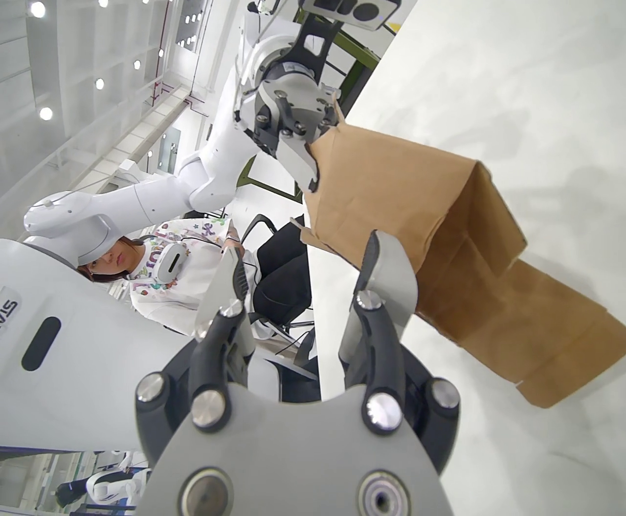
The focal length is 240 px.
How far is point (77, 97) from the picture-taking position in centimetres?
370.5

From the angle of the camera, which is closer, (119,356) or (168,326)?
(119,356)

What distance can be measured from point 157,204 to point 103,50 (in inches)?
225.20

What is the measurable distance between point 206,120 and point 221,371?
6660mm

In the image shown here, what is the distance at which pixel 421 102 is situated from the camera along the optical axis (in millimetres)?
339

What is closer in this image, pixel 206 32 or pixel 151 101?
pixel 206 32

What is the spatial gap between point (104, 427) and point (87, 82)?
585.3 centimetres

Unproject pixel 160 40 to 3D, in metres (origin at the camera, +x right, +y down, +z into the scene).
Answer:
(-3.330, -4.487, 4.937)

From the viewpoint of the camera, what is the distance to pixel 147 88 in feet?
16.99

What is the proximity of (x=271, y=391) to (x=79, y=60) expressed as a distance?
5741 millimetres

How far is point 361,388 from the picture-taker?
0.204 ft

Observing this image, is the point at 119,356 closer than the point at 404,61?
Yes

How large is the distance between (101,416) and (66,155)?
5666 mm

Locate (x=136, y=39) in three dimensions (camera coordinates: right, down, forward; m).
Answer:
(-3.459, -4.028, 4.347)

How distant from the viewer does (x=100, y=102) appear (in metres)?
4.22

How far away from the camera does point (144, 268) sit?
0.79m

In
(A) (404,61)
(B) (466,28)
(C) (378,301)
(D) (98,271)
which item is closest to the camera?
(C) (378,301)

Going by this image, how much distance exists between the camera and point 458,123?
0.27 metres

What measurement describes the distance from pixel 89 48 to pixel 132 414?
581.0 cm

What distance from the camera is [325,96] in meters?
0.22

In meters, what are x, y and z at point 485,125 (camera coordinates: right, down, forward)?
(0.191, -0.123, 0.240)

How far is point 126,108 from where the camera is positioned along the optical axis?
15.633 feet

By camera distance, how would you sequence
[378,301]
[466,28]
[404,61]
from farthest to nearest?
1. [404,61]
2. [466,28]
3. [378,301]
